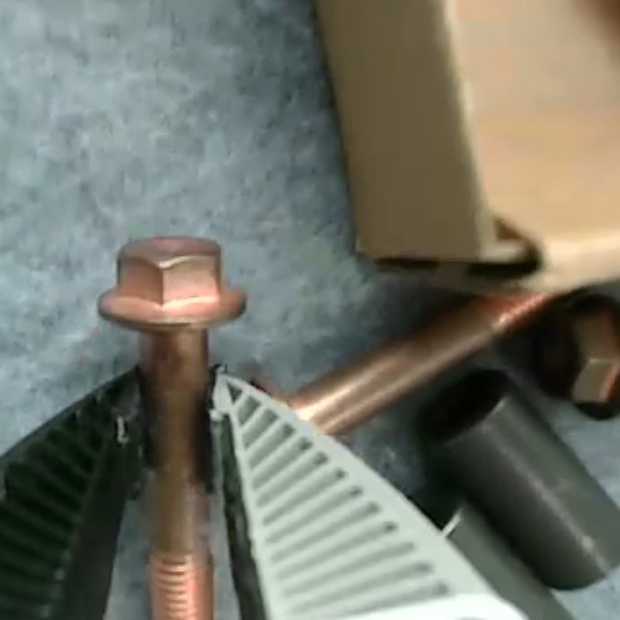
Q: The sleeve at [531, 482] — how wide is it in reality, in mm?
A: 17mm.
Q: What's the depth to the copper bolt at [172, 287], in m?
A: 0.111m.
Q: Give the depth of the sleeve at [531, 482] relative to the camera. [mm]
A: 128mm.
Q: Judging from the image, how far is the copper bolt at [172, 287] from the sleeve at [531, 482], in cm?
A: 6.7cm.
